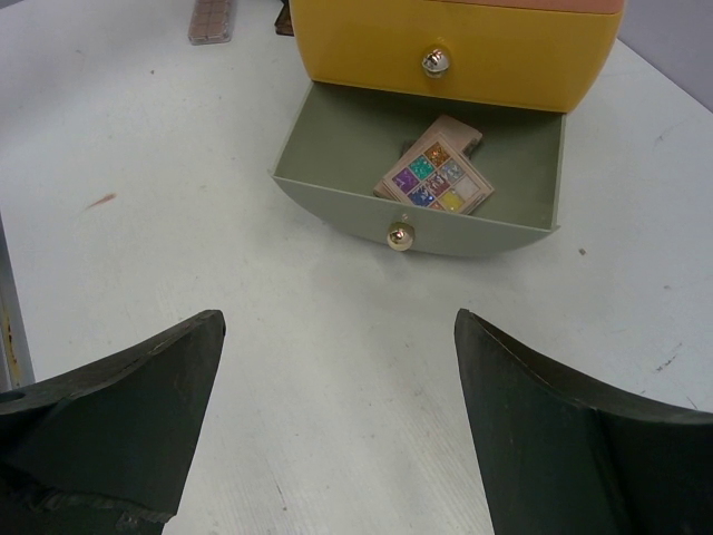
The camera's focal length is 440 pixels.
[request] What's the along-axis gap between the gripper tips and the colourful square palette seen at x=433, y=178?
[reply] Approx. 0.219 meters.
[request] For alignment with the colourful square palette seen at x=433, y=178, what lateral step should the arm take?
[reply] Right: 0.071 meters.
